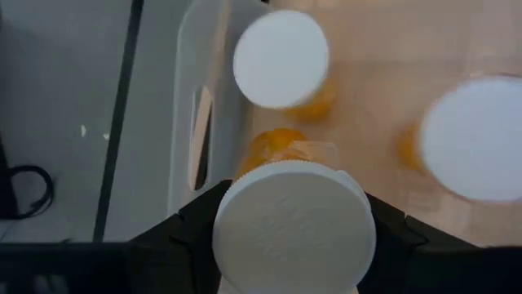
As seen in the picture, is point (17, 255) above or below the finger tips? Point (17, 255) appears below the finger tips in the picture.
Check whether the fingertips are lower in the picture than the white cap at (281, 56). Yes.
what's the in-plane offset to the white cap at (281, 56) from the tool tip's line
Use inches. The planar move that aligns the end effector with the white cap at (281, 56) is 0.1 inches left and 2.1 inches up.
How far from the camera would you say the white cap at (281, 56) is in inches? The camera is separated from the white cap at (281, 56) by 4.5 inches.
